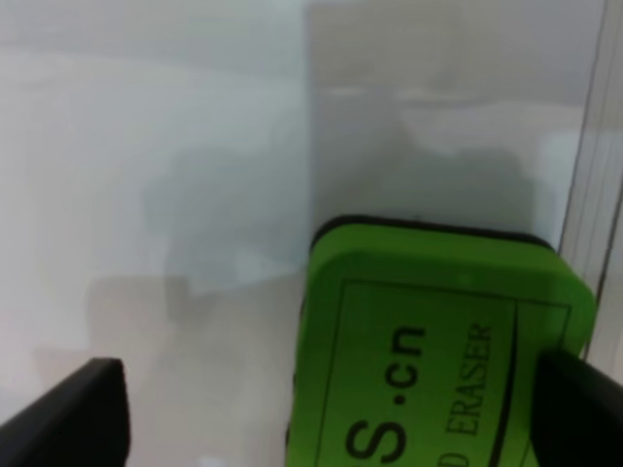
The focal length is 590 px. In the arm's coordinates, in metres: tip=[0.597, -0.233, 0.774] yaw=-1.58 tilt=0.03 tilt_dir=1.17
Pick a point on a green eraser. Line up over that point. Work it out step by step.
Green eraser: at (429, 325)
Where the gripper would land: (325, 367)
Gap right in the image ≈ 0.021 m
Gap up in the image ≈ 0.011 m
Image right, in the arm's axes = (cos(yaw), sin(yaw)) = (cos(-1.58), sin(-1.58)) = (-0.009, -1.000)
Image up, in the arm's axes = (-sin(yaw), cos(yaw)) = (1.000, -0.009)
Move = gap right × image right + gap up × image up = 0.021 × (-0.009, -1.000) + 0.011 × (1.000, -0.009) = (0.011, -0.021) m
New position = tip + move = (0.597, -0.233) + (0.011, -0.021) = (0.608, -0.254) m
Distance to move = √(0.011² + (-0.021)²) = 0.024 m
Already lined up (within 0.02 m)? 0.024 ≥ 0.02, so no
